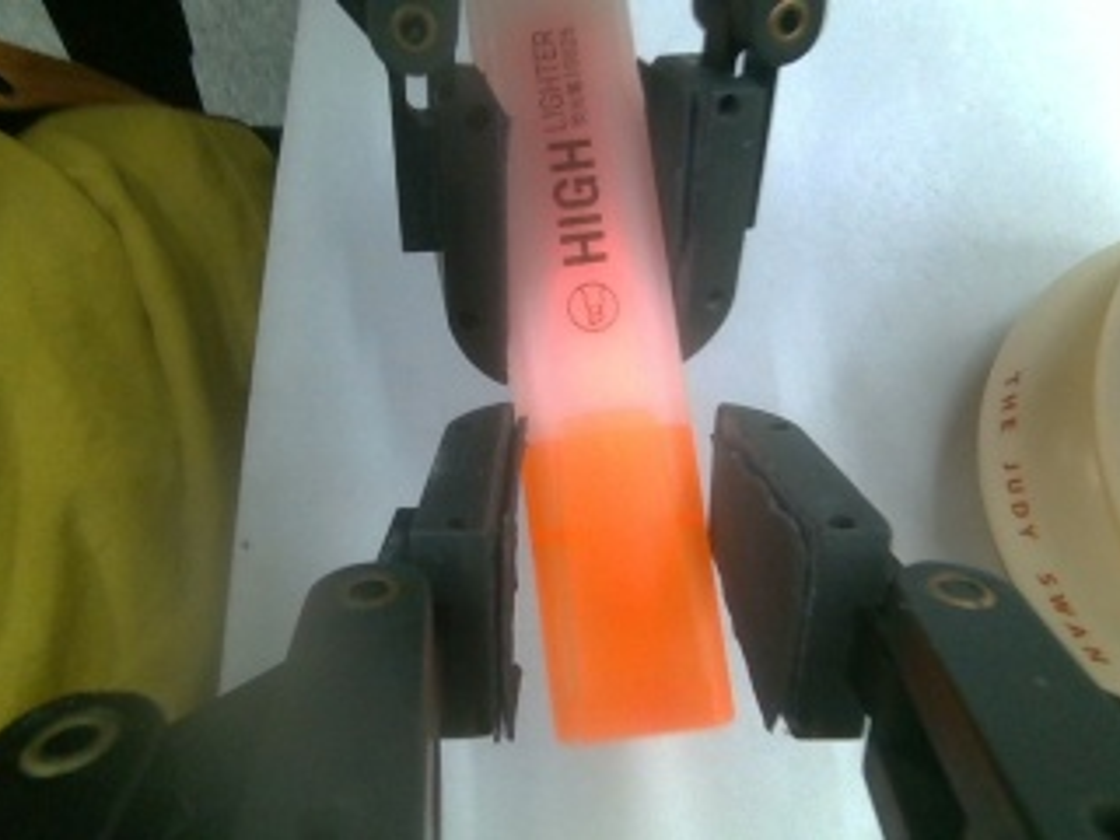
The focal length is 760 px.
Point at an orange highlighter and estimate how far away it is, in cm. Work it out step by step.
Pixel: (624, 572)
Opposite edges: (513, 374), (676, 353)
Size in pixels = sqrt((676 - 513)^2 + (374 - 353)^2) = 164 px
Physical size: about 1.9 cm
Depth = focal length * physical size / size in pixels = 760 * 1.9 / 164 = 8.8 cm
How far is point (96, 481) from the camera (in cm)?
21.7
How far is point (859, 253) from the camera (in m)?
0.173
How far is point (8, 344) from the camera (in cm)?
21.8
